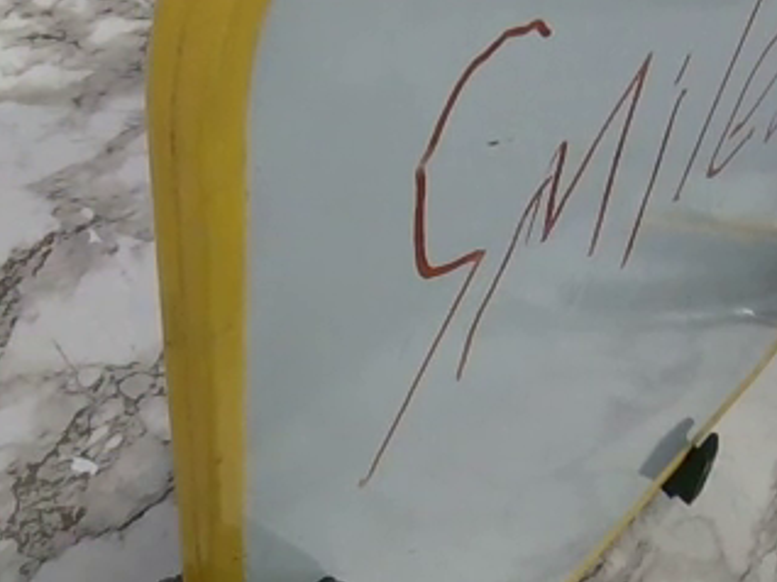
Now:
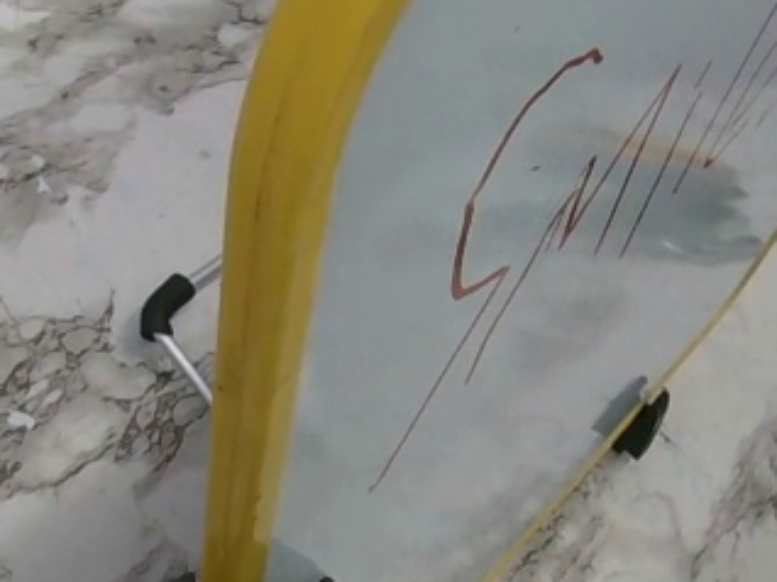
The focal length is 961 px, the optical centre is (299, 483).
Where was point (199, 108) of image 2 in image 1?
hidden
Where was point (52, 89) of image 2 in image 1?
[98, 143]
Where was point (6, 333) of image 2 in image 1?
[65, 381]
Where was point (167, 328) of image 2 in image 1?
hidden
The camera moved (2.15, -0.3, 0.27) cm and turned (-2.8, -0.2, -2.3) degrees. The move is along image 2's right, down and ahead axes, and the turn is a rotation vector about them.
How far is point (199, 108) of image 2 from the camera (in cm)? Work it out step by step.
Same point in image 1: hidden, so can't triangulate
Depth ≈ 36.7 cm
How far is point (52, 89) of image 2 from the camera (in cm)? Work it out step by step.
Same point in image 1: (98, 143)
Lens distortion: small
Corrected for the turn = (98, 143) rotated by (2.8, 0.2, 2.3) degrees = (113, 82)
Parallax in x = 113 - 52 = 61 px
Pixels from centre = 113 - 299 = -186 px
Depth = (focal length × move right - pixels from centre × move ahead) / parallax = (961 × 2.15 - (-186) × 0.27) / 61 = (2066.15 - (-50.22)) / 61 = 2116.37 / 61 = 34.7 cm
